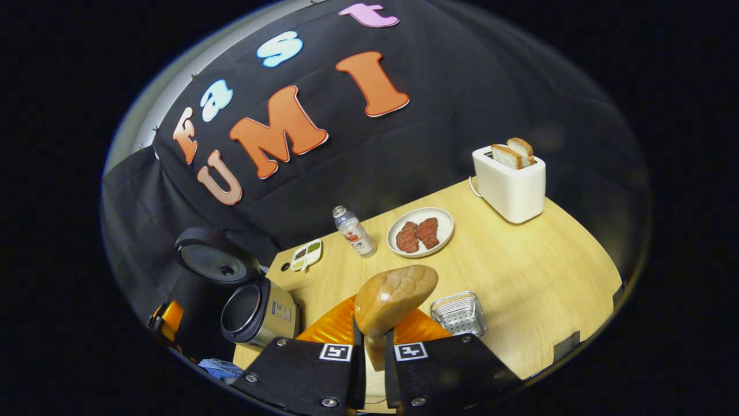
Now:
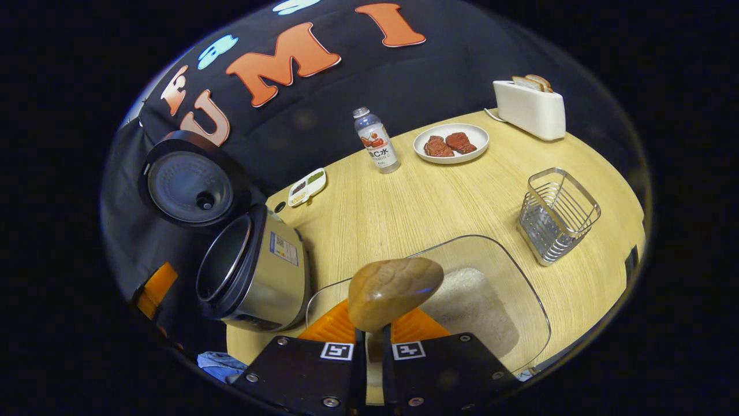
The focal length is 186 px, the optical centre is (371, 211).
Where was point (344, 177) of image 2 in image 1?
[334, 251]
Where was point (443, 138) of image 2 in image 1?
[416, 226]
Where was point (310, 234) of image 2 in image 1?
[303, 297]
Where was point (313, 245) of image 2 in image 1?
[304, 305]
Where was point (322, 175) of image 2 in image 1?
[318, 247]
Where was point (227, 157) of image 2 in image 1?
[240, 214]
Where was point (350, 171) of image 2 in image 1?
[339, 249]
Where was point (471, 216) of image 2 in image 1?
hidden
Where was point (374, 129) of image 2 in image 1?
[350, 227]
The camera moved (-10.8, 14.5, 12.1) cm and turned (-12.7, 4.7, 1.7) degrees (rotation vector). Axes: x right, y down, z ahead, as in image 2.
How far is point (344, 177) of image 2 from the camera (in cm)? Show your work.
In image 1: (334, 251)
Lens distortion: too large to triangulate
Depth: about 57.2 cm
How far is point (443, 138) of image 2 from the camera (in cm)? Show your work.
In image 1: (416, 226)
Lens distortion: too large to triangulate
Depth: about 46.8 cm
